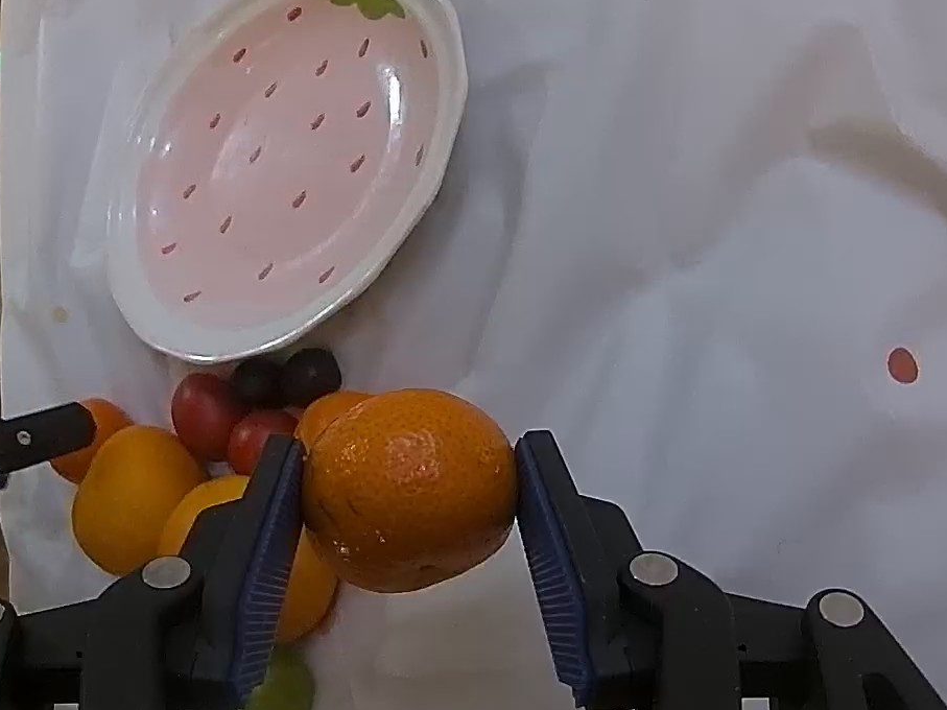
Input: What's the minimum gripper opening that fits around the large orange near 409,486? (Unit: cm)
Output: Close to 3.6 cm.
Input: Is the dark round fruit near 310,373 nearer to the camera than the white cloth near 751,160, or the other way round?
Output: That's the white cloth.
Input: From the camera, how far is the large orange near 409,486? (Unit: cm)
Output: Depth: 10.1 cm.
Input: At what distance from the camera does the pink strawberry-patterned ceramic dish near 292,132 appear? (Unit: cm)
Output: Maybe 28.9 cm.
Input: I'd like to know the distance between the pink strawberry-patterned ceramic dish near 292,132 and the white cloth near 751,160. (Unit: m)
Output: Roughly 0.199 m.
